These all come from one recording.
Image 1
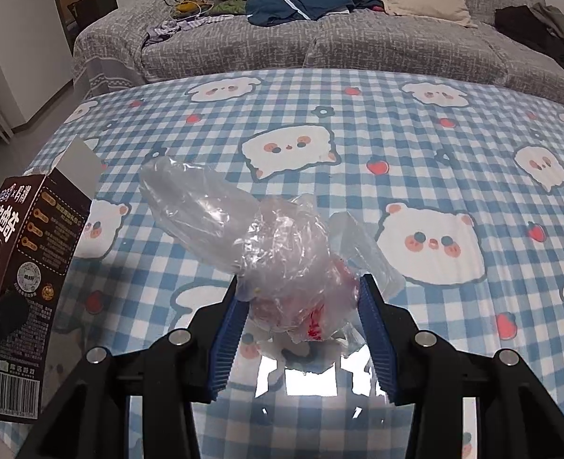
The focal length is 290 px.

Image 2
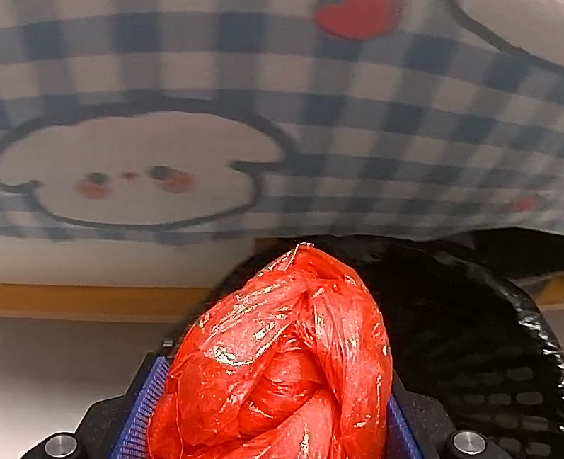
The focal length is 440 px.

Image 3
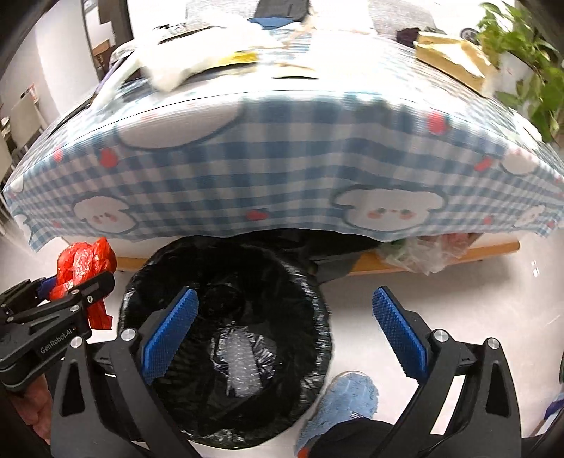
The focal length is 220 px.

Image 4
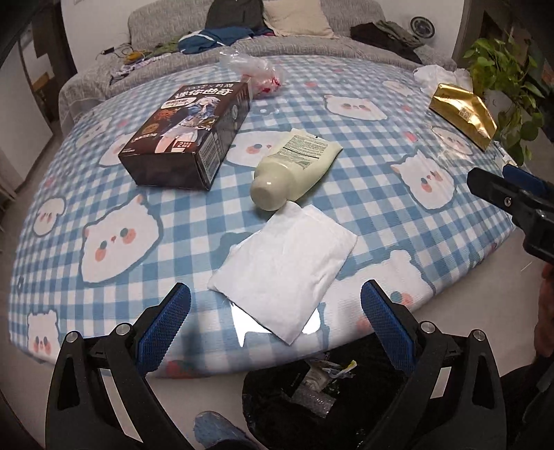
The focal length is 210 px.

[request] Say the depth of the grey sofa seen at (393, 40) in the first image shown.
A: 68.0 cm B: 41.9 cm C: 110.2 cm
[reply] A: 68.0 cm
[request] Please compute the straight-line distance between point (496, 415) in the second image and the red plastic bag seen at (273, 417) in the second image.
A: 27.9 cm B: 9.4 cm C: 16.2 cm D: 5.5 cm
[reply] A: 27.9 cm
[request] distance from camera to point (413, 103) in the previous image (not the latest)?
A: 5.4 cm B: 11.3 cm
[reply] B: 11.3 cm
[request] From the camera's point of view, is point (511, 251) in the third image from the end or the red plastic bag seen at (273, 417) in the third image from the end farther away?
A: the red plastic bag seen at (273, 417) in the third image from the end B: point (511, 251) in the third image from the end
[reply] B: point (511, 251) in the third image from the end
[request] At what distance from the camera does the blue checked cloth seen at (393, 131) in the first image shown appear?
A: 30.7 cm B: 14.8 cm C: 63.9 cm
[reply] A: 30.7 cm
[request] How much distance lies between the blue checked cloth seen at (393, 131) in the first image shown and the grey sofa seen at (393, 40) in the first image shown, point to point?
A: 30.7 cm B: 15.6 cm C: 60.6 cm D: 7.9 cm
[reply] C: 60.6 cm
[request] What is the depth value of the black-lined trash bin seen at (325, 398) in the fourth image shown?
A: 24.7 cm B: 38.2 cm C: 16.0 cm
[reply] B: 38.2 cm
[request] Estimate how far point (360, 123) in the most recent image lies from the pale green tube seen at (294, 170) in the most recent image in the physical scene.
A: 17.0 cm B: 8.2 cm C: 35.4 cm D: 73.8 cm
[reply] A: 17.0 cm
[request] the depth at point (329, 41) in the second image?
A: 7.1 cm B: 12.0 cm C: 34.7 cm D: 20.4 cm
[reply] B: 12.0 cm
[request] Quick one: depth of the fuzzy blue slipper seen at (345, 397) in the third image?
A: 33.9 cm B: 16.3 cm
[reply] A: 33.9 cm
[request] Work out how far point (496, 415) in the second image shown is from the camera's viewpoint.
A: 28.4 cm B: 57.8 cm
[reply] A: 28.4 cm
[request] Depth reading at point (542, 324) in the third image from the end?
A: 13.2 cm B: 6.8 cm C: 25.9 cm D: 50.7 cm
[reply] C: 25.9 cm
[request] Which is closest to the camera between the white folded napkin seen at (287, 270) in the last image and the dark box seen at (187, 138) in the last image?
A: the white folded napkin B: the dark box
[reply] A: the white folded napkin
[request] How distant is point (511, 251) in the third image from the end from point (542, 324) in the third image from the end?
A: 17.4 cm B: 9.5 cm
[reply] B: 9.5 cm
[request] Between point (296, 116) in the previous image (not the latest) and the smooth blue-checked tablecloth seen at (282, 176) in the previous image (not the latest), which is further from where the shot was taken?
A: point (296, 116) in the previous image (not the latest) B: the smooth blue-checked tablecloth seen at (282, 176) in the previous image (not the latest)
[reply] B: the smooth blue-checked tablecloth seen at (282, 176) in the previous image (not the latest)
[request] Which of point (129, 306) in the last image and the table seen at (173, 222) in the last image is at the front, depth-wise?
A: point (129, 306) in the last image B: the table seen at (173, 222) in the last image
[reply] A: point (129, 306) in the last image
